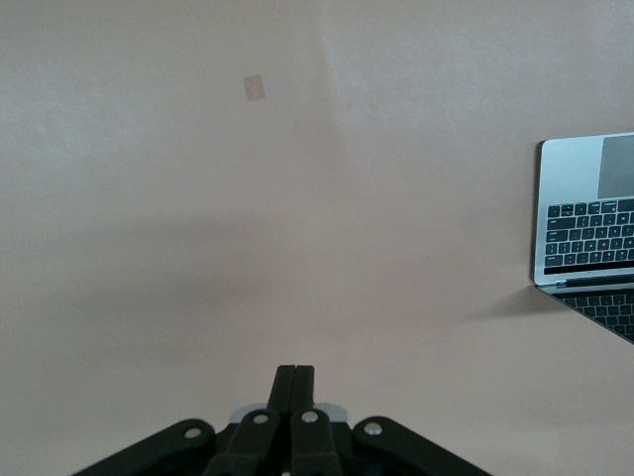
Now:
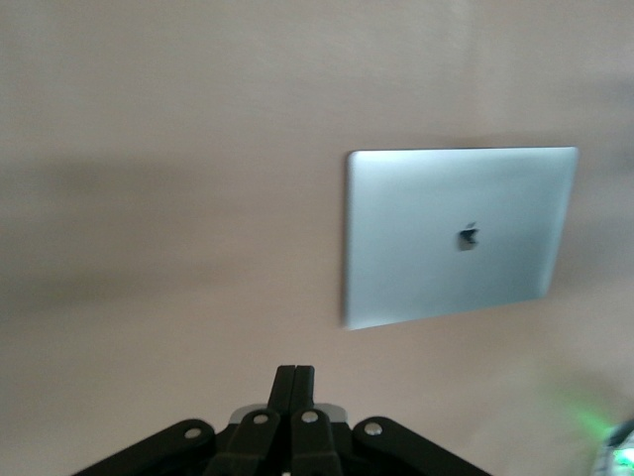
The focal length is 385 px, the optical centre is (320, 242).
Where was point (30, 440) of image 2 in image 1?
[306, 344]
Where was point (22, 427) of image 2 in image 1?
[303, 334]
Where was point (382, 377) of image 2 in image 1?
[568, 332]
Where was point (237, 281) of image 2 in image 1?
[452, 237]
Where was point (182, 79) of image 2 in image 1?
[426, 92]
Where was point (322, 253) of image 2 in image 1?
[519, 217]
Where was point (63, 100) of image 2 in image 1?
[354, 112]
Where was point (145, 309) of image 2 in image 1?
[386, 255]
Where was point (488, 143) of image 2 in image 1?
out of view
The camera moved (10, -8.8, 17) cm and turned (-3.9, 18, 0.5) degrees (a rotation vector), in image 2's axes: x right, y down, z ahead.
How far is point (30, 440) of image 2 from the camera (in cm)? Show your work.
Same point in image 1: (306, 344)
Lens distortion: small
Corrected for the turn = (306, 344) rotated by (3.9, -18, -0.5) degrees = (181, 322)
Shift in x = 181 − 30 = 151 px
Pixels from centre = 181 − 320 = -139 px
Depth = (focal length × move right − pixels from centre × move ahead) / shift = (385 × 10 − (-139) × 17) / 151 = (3850 − (-2363)) / 151 = 6213 / 151 = 41.1 cm
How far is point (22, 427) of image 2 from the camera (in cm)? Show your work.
Same point in image 1: (303, 334)
Lens distortion: small
Corrected for the turn = (303, 334) rotated by (3.9, -18, -0.5) degrees = (178, 312)
Shift in x = 178 − 22 = 156 px
Pixels from centre = 178 − 320 = -142 px
Depth = (focal length × move right − pixels from centre × move ahead) / shift = (385 × 10 − (-142) × 17) / 156 = (3850 − (-2414)) / 156 = 6264 / 156 = 40.2 cm
